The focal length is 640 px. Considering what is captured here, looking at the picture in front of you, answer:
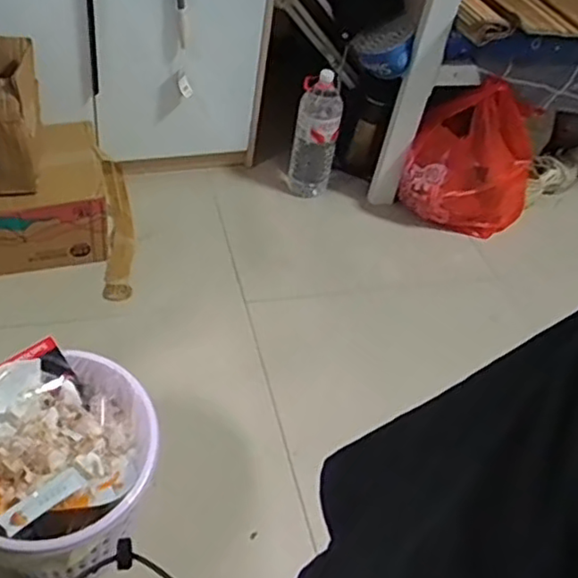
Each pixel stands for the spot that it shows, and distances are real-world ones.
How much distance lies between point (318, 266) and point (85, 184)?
579mm

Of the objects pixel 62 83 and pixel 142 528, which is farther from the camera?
pixel 62 83

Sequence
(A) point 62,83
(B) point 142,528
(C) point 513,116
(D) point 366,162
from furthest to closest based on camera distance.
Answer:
1. (D) point 366,162
2. (C) point 513,116
3. (A) point 62,83
4. (B) point 142,528

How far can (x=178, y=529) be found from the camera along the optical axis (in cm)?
103.3

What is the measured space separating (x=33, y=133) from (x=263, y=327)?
615 mm

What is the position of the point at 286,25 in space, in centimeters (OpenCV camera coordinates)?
(-0.8, -65.5, 154.6)

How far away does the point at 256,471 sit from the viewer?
1150 millimetres

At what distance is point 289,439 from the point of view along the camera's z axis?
120.3cm

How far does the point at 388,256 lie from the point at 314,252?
0.653 ft

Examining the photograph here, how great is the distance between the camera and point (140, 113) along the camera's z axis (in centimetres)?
145.9

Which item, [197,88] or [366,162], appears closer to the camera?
[197,88]

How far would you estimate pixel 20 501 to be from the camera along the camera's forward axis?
0.767 m

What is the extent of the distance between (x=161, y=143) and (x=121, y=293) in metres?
0.416

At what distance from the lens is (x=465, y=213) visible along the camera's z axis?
1.650m

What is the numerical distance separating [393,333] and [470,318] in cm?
20.4

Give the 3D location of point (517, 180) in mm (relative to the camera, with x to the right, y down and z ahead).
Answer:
(576, -283, 1692)

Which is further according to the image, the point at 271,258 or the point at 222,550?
the point at 271,258

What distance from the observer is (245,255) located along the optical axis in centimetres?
148.2

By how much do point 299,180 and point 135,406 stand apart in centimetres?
95.4

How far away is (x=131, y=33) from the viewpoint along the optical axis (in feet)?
4.269

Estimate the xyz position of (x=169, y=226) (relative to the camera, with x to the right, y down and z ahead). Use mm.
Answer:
(-285, -149, 1477)

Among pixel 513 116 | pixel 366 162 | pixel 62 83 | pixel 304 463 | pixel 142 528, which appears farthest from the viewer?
pixel 366 162

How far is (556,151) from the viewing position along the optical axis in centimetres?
210.2
